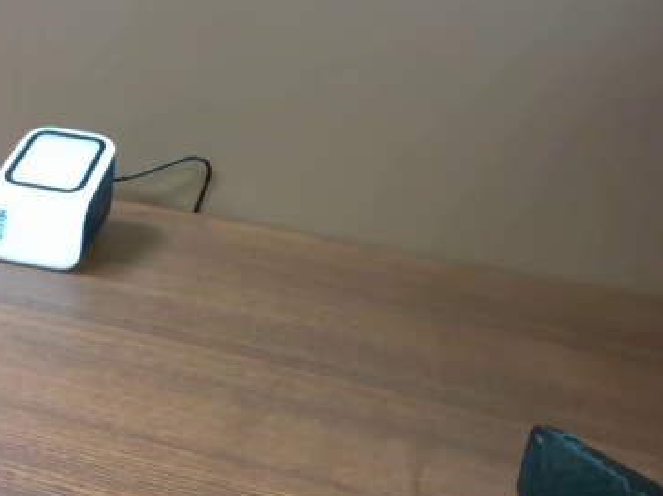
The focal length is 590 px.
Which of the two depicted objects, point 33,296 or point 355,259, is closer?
point 33,296

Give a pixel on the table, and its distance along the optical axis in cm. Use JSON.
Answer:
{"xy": [388, 383], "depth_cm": 43.1}

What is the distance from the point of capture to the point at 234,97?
0.580m

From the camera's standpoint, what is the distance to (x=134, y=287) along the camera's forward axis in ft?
1.555

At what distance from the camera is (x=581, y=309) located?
0.598m

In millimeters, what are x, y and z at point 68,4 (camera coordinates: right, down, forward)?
(-257, -240, 542)

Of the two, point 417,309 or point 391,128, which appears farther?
point 391,128

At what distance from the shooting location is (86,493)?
0.290 meters

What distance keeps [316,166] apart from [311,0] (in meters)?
0.159

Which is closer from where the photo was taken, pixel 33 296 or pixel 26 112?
pixel 33 296

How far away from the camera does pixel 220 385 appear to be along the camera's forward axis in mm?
388

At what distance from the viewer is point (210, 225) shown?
1.995 feet

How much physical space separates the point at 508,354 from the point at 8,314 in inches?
15.30

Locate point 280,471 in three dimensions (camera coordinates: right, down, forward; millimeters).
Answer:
(-30, 126, 336)

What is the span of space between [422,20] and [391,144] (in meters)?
0.117

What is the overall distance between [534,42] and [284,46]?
22.3 centimetres

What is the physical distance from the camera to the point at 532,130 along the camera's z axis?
590mm

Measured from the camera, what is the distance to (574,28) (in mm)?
551
